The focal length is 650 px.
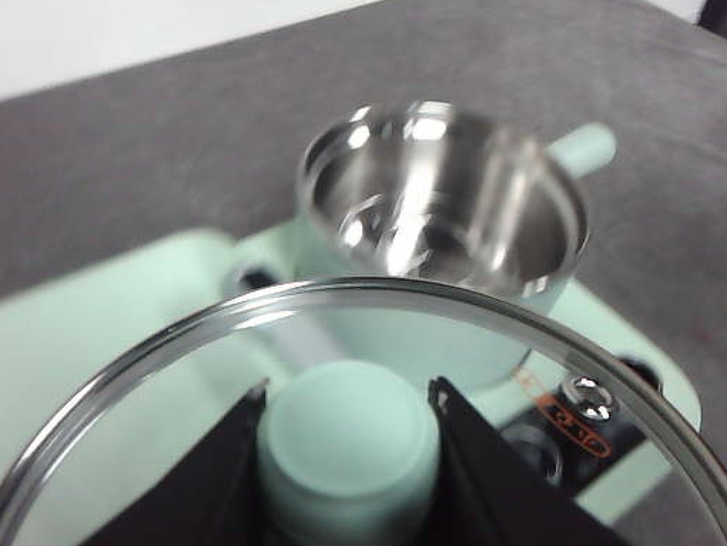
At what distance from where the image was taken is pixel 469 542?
87mm

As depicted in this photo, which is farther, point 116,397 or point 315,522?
point 116,397

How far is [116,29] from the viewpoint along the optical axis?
60.5cm

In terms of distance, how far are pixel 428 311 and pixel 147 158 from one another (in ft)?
1.401

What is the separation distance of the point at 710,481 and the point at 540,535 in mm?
88

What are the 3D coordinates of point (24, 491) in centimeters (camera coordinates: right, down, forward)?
(-7.4, 4.7, 14.2)

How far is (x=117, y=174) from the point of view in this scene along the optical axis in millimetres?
525

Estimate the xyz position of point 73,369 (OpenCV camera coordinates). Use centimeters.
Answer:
(-13.9, 4.6, 31.0)

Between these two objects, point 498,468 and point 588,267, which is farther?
point 588,267

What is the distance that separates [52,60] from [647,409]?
1.979ft

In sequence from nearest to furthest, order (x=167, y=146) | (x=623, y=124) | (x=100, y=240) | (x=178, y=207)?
(x=100, y=240), (x=178, y=207), (x=167, y=146), (x=623, y=124)

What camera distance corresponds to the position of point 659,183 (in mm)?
608

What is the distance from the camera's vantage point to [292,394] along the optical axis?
108 mm

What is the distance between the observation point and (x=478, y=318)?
179 mm

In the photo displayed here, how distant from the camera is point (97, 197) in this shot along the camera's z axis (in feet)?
1.655

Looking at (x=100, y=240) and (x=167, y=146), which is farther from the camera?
(x=167, y=146)

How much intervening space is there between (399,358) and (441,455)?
24.7 centimetres

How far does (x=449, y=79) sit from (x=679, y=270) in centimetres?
30.1

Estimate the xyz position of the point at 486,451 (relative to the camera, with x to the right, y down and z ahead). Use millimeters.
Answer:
(17, 25, 93)

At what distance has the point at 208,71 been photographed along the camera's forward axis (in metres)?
0.640

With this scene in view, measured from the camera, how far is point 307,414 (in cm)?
10.5

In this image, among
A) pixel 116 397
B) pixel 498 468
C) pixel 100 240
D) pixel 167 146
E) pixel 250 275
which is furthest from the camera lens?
pixel 167 146

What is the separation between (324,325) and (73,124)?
37.6cm
